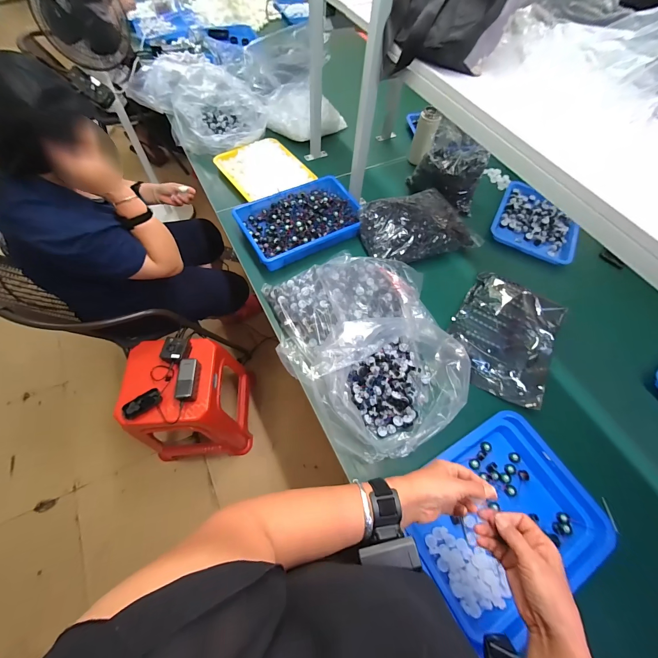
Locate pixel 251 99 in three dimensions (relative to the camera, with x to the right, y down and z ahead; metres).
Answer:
(-0.281, -0.837, 1.087)

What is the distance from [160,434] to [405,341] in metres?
1.224

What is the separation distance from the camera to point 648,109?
0.488 meters

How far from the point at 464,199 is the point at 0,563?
7.282ft

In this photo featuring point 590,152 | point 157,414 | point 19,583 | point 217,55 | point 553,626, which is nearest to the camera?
point 553,626

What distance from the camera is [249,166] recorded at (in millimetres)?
1084

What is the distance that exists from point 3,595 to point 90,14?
2204 millimetres

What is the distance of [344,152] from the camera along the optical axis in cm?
116.3

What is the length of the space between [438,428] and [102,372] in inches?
66.13

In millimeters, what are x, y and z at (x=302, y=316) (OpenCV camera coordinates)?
(-65, -32, 742)

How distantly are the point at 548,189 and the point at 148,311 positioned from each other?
1.136 meters

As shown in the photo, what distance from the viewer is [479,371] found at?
2.477 ft

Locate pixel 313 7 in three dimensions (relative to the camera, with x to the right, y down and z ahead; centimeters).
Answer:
(-4.2, -86.0, 79.7)

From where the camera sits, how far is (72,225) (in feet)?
2.531

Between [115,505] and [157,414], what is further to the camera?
[115,505]

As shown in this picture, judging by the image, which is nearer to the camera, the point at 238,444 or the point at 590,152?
the point at 590,152

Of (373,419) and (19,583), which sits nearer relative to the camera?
(373,419)

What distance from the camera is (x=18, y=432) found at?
4.645ft

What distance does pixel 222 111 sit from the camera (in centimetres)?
121.7

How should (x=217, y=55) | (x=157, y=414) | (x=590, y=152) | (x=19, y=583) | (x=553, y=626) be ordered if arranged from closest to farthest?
1. (x=553, y=626)
2. (x=590, y=152)
3. (x=157, y=414)
4. (x=19, y=583)
5. (x=217, y=55)

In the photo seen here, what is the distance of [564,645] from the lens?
30.1cm

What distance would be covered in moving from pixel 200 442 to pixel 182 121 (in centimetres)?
134.0

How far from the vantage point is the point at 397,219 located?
2.829 feet
